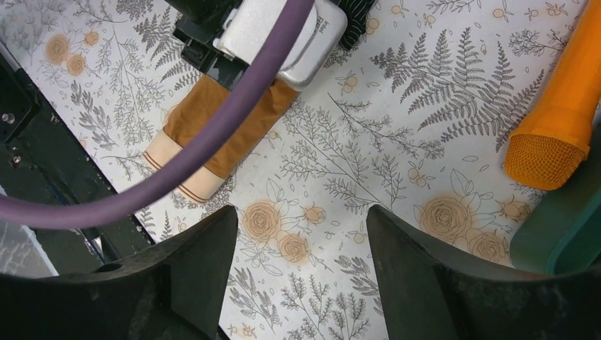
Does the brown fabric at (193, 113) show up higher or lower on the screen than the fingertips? higher
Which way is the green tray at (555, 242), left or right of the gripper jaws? right
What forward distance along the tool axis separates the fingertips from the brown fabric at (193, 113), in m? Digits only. 0.157
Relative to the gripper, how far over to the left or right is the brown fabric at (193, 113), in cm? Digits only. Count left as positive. 10.8
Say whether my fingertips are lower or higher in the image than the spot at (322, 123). lower
